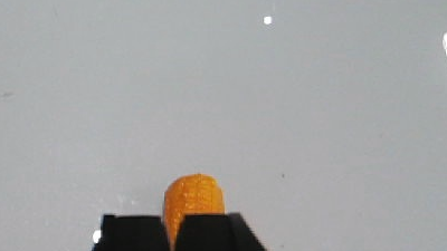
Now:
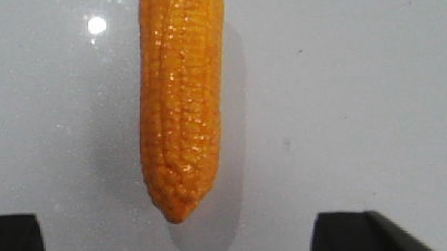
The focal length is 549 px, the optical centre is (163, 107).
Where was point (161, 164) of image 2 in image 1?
out of view
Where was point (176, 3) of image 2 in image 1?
[189, 206]
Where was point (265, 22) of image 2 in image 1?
[254, 224]
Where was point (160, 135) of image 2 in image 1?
out of view
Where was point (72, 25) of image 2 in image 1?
hidden
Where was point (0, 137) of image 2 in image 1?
out of view
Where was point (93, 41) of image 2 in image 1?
hidden
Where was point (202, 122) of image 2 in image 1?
out of view
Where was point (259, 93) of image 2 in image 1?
out of view
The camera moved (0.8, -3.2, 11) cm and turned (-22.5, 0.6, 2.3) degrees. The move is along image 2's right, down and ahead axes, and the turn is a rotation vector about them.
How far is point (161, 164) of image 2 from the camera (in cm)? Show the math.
Match in image 1: out of view, so can't triangulate
Depth by eye ≈ 24.7 cm
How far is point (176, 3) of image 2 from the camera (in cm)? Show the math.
Match in image 1: (189, 206)
Lens distortion: small
Without the rotation = (189, 206) rotated by (22.5, -0.6, -2.3) degrees = (183, -13)
Shift in y = -13 - 3 = -16 px
Pixels from centre = -13 - 107 = -120 px
Depth = (focal length × move down - pixels from centre × move ahead) / shift = (549 × (-3.2) - (-120) × 11) / (-16) = (-1756.8 - (-1320)) / (-16) = -436.8 / (-16) = 27.3 cm
